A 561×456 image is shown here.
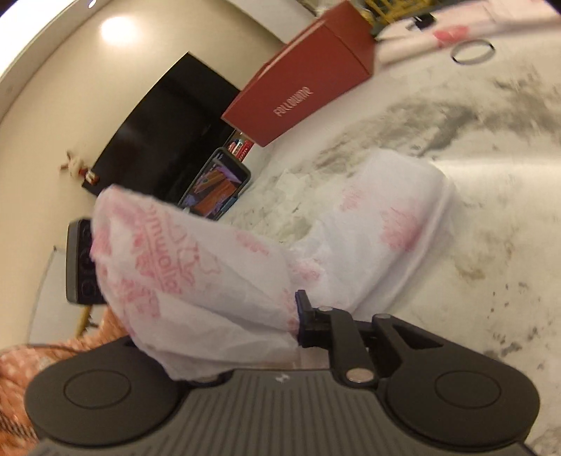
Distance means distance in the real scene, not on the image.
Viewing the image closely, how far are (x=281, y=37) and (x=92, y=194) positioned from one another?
73.59 inches

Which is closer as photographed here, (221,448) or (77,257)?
(221,448)

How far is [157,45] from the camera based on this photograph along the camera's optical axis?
4.658ft

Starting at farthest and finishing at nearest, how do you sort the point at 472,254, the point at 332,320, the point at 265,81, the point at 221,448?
the point at 265,81
the point at 472,254
the point at 332,320
the point at 221,448

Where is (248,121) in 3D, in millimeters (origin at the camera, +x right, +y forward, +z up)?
(-69, 444, 221)

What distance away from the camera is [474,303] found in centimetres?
9.7

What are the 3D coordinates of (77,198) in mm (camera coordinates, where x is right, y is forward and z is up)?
(-1483, 1410, 307)

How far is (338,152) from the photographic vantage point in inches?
10.43

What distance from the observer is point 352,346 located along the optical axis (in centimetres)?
6.9

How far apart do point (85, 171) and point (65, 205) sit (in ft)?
0.98

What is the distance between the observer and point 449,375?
0.05m

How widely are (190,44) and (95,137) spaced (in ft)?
3.36

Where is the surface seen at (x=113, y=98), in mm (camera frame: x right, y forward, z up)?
(-1254, 1384, 1041)

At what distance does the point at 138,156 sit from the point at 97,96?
64.8cm

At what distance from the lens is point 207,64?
5.322 ft

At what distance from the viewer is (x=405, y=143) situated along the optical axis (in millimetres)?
189

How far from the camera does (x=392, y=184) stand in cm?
13.8

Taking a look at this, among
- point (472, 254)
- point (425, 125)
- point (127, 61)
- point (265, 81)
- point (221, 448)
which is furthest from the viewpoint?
point (127, 61)

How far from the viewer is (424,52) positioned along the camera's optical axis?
228mm

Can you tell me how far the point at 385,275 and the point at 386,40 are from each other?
1.153ft

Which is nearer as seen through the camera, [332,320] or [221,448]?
[221,448]

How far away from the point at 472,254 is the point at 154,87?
6.611ft

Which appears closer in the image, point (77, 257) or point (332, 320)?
point (332, 320)
